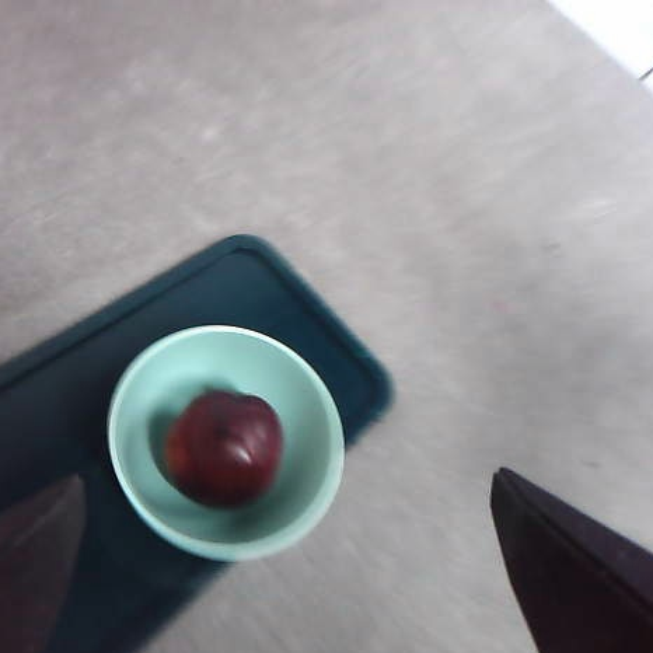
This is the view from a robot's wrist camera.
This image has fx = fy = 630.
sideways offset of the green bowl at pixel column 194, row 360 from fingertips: 0.057m to the left
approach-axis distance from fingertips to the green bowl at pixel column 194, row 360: 0.232m
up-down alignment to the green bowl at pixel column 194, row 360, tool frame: 0.070m down
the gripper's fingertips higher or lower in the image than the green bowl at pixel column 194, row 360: lower
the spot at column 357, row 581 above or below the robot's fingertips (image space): below
